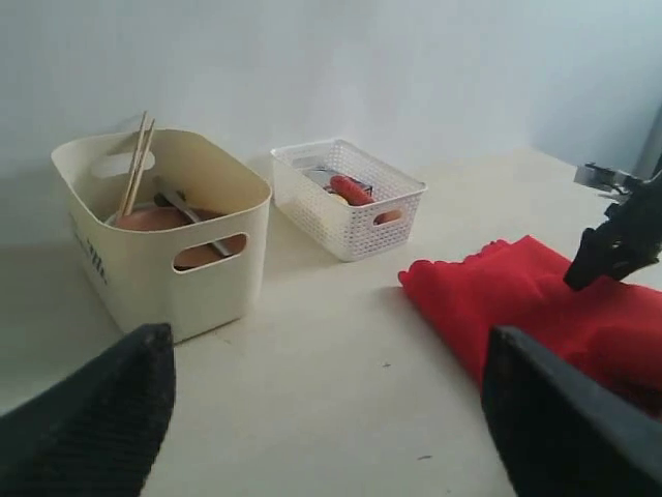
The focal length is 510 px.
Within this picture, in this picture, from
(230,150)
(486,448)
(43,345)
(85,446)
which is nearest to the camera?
(85,446)

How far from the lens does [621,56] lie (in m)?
1.176

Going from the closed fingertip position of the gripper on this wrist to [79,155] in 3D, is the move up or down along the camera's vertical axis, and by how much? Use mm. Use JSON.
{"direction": "up", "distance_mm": 113}

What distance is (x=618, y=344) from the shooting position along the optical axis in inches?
18.76

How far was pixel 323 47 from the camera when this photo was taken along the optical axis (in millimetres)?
753

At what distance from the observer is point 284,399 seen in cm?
47.7

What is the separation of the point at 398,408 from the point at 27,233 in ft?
1.664

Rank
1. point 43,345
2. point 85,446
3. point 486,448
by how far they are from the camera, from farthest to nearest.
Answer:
point 43,345
point 486,448
point 85,446

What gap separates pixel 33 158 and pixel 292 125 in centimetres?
35.2

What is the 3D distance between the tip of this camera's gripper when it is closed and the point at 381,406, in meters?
0.387

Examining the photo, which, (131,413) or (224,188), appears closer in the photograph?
(131,413)

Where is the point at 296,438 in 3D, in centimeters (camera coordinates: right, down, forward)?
(-2.8, 18.4, 44.1)

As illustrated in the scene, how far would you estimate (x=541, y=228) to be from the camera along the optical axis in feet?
2.708

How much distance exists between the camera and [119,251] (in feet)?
1.499

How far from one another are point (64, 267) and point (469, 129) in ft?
2.492

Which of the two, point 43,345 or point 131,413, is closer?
point 131,413

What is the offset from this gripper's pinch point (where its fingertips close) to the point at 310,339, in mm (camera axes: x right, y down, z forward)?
(-21, 91, 431)

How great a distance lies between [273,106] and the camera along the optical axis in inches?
29.72

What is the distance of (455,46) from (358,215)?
0.426m

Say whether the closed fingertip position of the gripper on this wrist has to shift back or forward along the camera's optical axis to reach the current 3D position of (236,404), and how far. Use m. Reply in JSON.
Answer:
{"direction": "forward", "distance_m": 0.349}

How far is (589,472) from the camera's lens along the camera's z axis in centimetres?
7.8

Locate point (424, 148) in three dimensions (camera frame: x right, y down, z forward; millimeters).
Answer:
(184, -147, 978)

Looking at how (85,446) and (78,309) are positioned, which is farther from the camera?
(78,309)

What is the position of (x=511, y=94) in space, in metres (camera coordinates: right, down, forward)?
(0.369, -0.264, 1.037)

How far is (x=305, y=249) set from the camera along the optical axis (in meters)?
0.708

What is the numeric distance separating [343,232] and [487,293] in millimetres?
193

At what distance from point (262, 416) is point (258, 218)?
18.5 centimetres
